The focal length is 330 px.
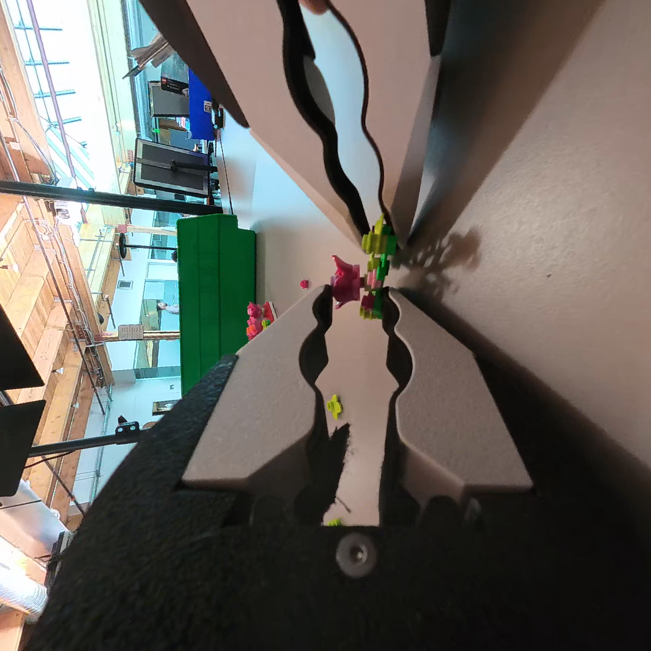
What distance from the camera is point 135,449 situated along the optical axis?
72 mm

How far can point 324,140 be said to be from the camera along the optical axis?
0.362 ft

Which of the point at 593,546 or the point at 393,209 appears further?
the point at 393,209

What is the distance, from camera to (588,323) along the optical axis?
0.237 ft

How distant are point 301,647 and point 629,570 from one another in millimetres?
51

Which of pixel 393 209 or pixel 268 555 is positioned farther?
pixel 393 209

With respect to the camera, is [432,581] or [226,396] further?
[226,396]

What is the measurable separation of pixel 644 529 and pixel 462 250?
84mm

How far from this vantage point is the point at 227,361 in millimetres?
95

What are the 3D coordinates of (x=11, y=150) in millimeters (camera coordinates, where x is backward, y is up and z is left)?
(-5212, 2537, 4501)

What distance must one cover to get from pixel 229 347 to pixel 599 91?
0.492 m

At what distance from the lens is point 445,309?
11.9 centimetres

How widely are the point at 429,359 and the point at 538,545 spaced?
48 millimetres

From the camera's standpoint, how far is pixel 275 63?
0.328ft

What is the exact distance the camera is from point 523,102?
8.7 centimetres

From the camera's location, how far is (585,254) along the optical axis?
0.072m

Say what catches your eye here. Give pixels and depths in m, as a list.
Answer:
- magenta flower (345, 281): 0.135 m

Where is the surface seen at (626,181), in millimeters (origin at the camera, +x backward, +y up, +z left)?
(-65, 30, -64)
